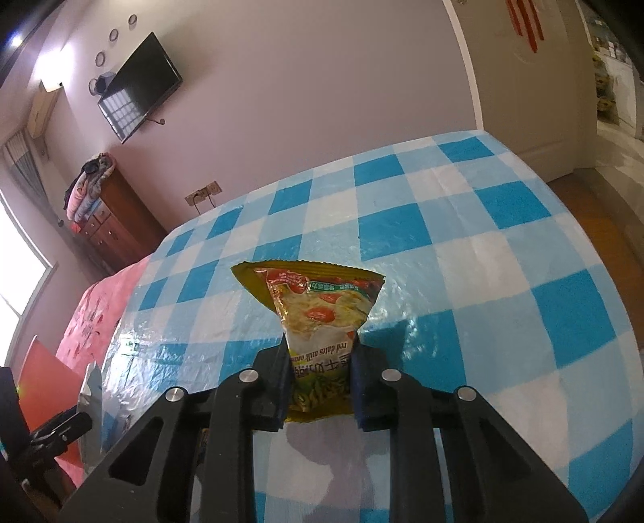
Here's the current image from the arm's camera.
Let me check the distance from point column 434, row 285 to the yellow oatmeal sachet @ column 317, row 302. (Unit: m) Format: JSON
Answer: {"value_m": 0.09}
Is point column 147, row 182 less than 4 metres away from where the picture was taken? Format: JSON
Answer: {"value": true}
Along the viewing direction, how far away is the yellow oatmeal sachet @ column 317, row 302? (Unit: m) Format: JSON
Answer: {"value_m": 0.11}
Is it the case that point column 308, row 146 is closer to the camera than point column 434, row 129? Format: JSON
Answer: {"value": false}
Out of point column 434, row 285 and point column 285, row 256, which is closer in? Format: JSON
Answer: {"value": "point column 434, row 285"}
